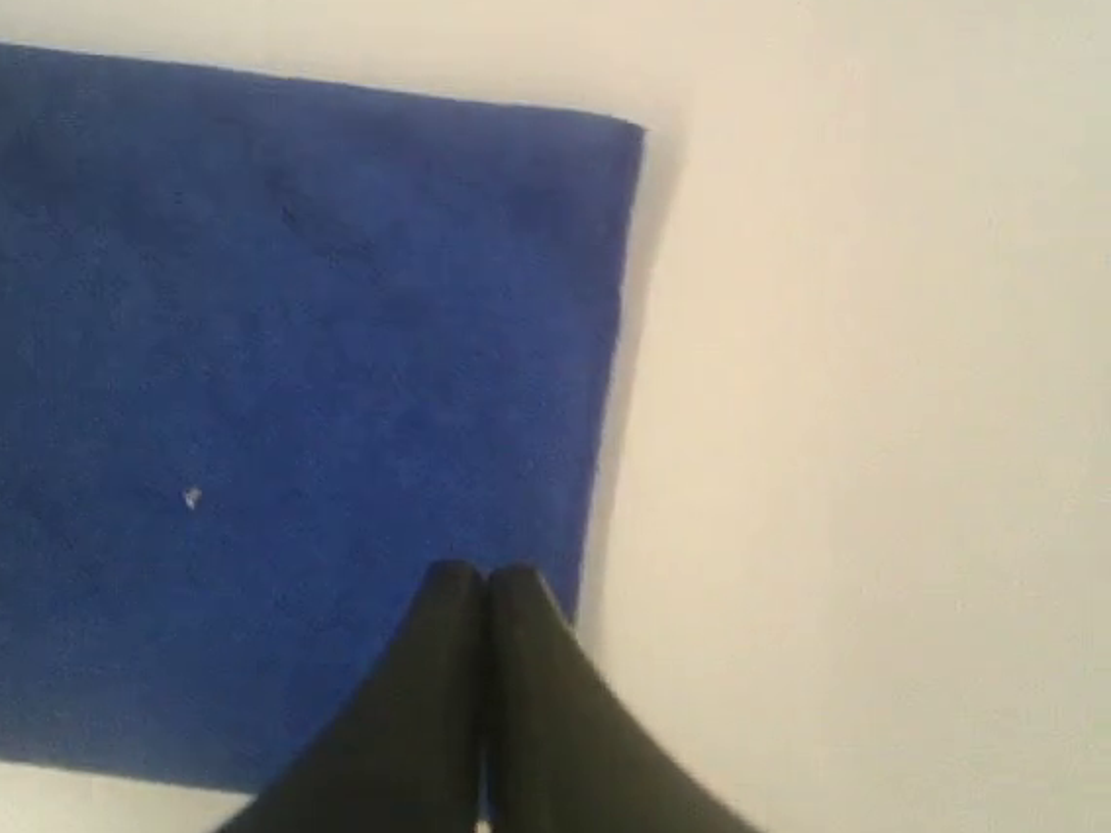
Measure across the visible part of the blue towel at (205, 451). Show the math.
Real span ≈ 19.4 cm
Opposite edges: (166, 778), (251, 74)
Span in the image = sqrt((251 - 166)^2 + (778 - 74)^2) = 709 px
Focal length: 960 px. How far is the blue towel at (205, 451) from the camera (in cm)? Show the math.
Distance from the camera = focal length * real span / span in the image = 960 * 19.4 / 709 = 26.3 cm
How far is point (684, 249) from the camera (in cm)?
26.8
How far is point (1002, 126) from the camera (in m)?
0.264
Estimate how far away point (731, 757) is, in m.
0.245
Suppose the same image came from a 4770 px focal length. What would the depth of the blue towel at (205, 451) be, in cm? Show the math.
Distance from the camera = focal length * real span / span in the image = 4770 * 19.4 / 709 = 130.5 cm
